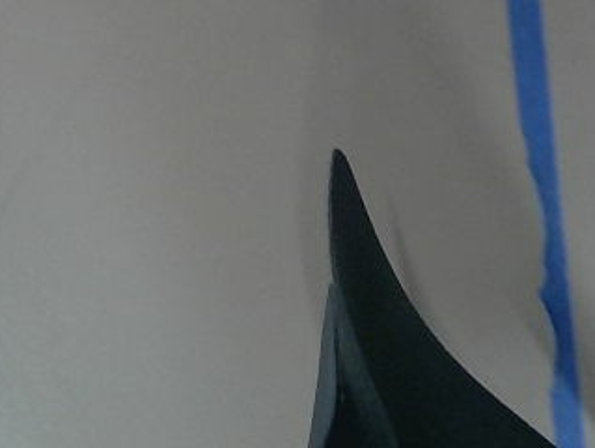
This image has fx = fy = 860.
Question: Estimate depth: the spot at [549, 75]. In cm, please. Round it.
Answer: 25

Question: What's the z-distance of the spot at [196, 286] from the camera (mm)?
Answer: 343

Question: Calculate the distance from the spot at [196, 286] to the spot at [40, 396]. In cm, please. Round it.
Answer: 12

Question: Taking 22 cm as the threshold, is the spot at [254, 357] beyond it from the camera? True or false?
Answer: True

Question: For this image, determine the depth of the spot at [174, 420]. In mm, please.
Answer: 379

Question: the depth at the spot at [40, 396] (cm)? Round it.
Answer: 41

